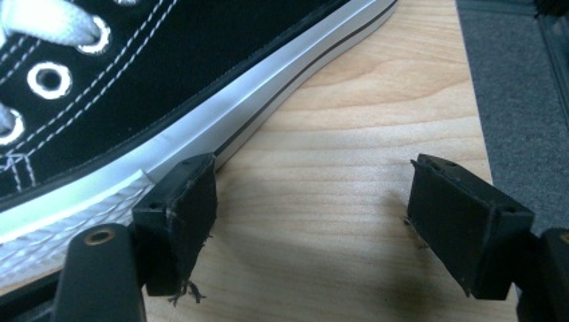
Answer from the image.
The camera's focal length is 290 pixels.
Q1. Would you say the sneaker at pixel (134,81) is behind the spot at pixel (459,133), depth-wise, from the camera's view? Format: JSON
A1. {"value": false}

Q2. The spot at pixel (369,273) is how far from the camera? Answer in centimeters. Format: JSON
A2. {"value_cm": 10.0}

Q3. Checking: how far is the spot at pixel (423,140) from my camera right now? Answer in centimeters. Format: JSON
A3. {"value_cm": 12.0}

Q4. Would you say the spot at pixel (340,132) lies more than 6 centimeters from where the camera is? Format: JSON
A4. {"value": true}

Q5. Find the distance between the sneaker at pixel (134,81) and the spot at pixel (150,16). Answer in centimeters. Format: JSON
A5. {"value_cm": 2.0}

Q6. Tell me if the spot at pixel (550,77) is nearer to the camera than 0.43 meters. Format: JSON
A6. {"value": false}

